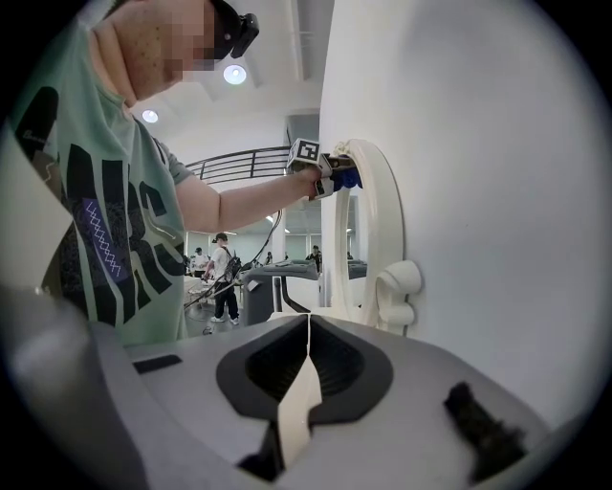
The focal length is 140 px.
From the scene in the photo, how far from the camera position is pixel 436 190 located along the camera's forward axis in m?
0.125

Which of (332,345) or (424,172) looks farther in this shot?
(424,172)

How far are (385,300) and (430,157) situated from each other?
0.203m

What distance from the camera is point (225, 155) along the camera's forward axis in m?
2.800

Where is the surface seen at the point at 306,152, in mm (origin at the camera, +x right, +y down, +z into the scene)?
(-2, -227, 319)

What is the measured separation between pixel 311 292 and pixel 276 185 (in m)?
1.051

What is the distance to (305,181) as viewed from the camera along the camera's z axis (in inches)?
14.15

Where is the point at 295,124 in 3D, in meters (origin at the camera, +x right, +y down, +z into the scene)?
(-0.277, -2.939, 2.925)

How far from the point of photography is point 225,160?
2824mm

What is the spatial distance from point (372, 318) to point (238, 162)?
3.671 metres

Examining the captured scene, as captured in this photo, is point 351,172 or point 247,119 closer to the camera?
point 351,172

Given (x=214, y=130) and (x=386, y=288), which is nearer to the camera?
(x=386, y=288)

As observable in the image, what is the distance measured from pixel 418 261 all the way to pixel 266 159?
3.418 meters

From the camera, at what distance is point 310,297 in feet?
4.011

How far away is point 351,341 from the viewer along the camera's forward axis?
66mm

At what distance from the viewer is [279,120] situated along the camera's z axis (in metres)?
2.812

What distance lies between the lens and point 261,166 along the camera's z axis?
2816 mm

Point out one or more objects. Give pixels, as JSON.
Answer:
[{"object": "mirror", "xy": [368, 238]}]
